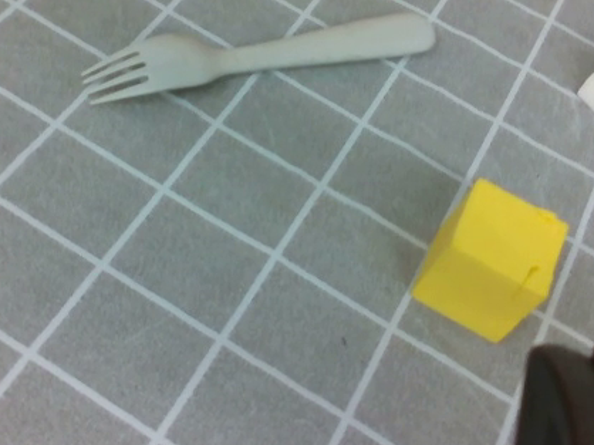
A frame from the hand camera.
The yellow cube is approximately 4 cm in width.
